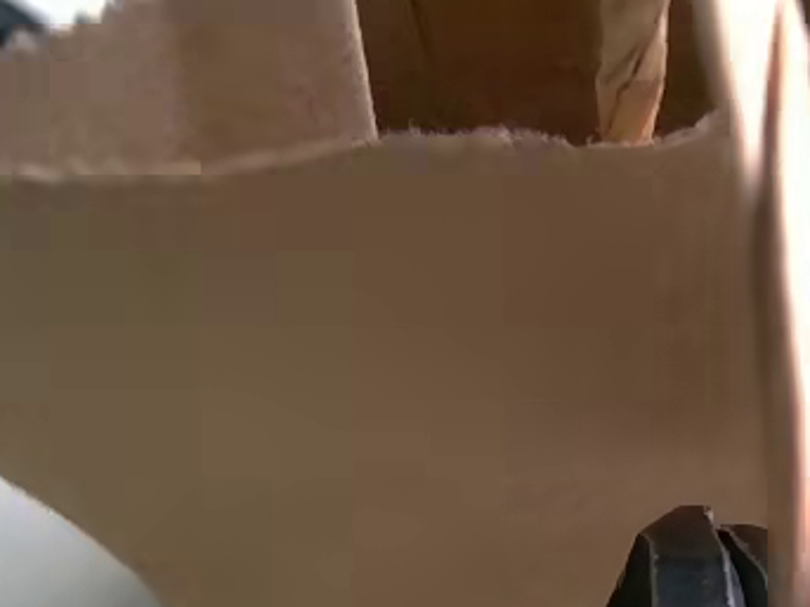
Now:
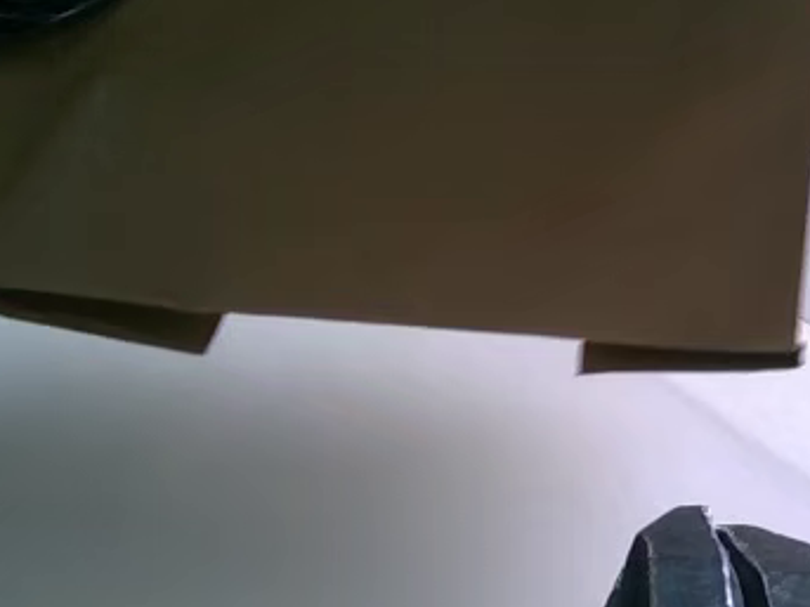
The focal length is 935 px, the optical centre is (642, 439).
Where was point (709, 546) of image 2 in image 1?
on the gripper
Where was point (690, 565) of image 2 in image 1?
on the gripper
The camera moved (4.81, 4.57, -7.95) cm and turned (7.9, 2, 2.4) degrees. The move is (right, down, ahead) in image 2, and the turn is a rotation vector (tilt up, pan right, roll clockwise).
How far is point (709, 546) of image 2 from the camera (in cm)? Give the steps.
Match in image 1: it moves with the camera, so can't triangulate
Depth ≈ 8.1 cm
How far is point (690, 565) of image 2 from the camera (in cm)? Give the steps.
Match in image 1: it moves with the camera, so can't triangulate
Depth ≈ 7.7 cm
